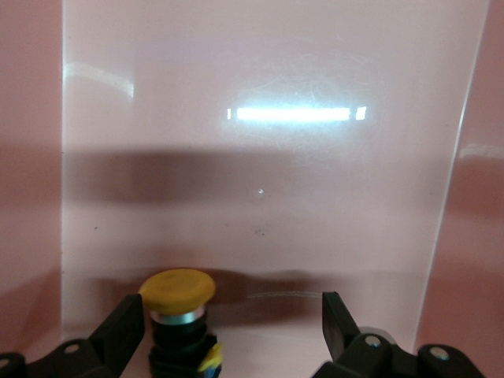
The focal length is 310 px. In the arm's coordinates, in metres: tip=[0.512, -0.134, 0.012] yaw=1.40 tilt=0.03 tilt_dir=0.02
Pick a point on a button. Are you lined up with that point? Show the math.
Button: at (179, 304)
Where the gripper would land: (235, 286)
Gap right in the image: about -0.025 m
Gap up in the image: about 0.009 m (as if seen from straight overhead; perspective puts the point's pixel below the landing spot)
Image right, in the arm's axes = (cos(yaw), sin(yaw)) = (cos(1.40), sin(1.40)) = (0.170, 0.985)
Image up, in the arm's axes = (-sin(yaw), cos(yaw)) = (-0.985, 0.170)
Move = gap right * image right + gap up * image up = -0.025 * (0.170, 0.985) + 0.009 * (-0.985, 0.170) = (-0.013, -0.023) m
New position = tip + move = (0.512, -0.134) + (-0.013, -0.023) = (0.499, -0.157) m
Distance to move = sqrt((-0.013)^2 + (-0.023)^2) = 0.026 m
Lined up (within 0.02 m)? 0.026 >= 0.02, so no
